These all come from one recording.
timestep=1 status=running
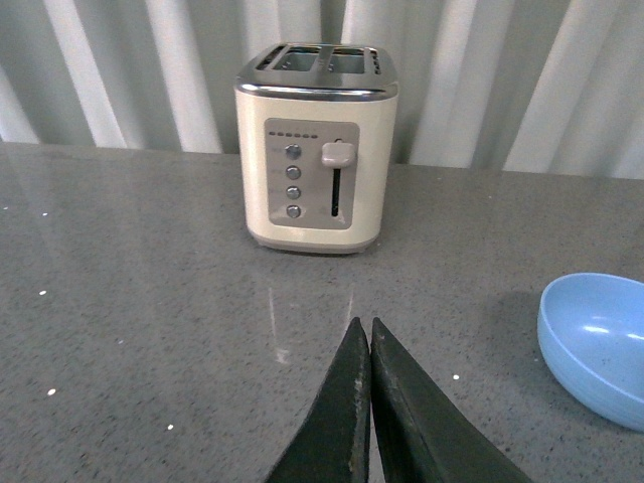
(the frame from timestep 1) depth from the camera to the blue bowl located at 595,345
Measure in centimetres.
33.9 centimetres

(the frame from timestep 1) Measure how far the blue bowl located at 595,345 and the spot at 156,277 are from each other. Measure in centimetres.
41.7 centimetres

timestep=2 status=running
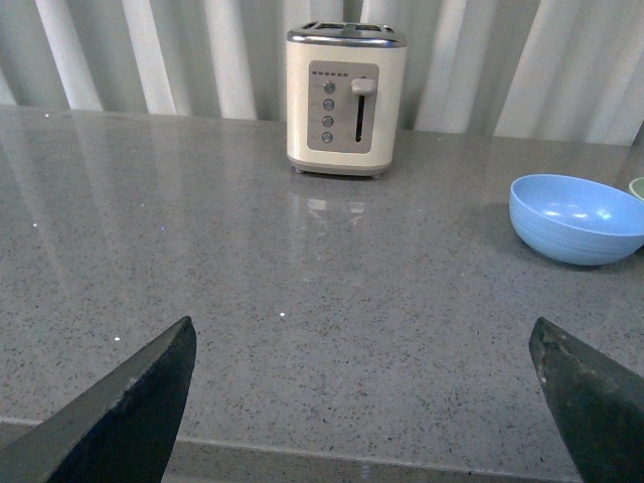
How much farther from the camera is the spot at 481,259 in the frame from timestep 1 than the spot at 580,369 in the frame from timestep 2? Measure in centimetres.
37.8 centimetres

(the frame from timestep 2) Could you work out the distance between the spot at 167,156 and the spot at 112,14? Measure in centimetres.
34.9 centimetres

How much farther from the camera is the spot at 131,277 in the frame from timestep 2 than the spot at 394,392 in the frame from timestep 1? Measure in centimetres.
29.3 centimetres

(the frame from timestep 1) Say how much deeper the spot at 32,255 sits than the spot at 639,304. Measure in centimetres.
11.0 centimetres

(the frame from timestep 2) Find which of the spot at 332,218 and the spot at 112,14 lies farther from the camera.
the spot at 112,14

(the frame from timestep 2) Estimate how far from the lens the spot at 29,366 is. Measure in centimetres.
27.6 centimetres

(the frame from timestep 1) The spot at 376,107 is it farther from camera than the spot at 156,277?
nope

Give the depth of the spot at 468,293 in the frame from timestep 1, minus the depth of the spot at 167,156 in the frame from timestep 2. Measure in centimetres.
-23.4 centimetres

